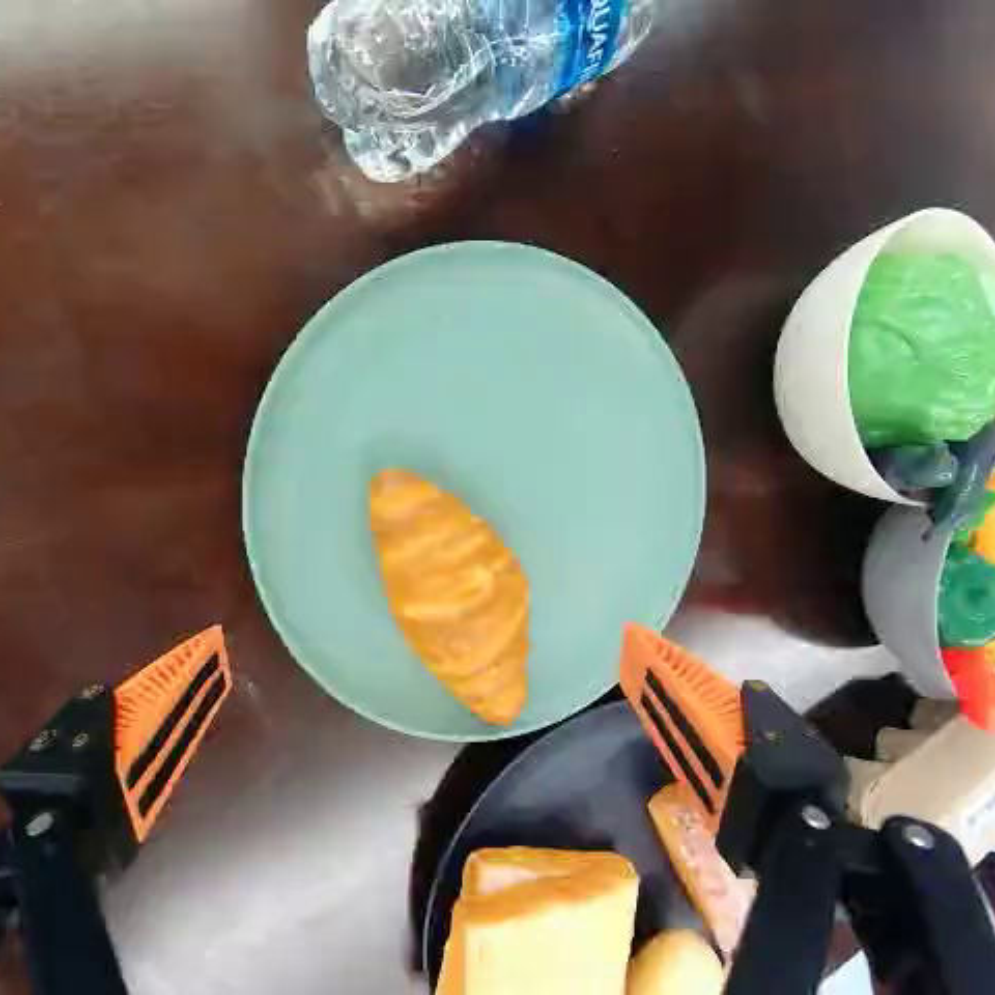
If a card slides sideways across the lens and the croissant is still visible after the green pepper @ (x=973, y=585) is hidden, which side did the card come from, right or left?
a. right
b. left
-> a
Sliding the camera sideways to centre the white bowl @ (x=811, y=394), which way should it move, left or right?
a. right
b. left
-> a
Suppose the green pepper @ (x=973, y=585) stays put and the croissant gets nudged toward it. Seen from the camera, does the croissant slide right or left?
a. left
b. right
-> b
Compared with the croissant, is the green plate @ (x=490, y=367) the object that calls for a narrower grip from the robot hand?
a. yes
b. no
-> b
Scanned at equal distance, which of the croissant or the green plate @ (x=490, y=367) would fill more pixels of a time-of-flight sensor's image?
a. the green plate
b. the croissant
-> a
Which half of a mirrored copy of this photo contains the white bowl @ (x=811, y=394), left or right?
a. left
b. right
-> a
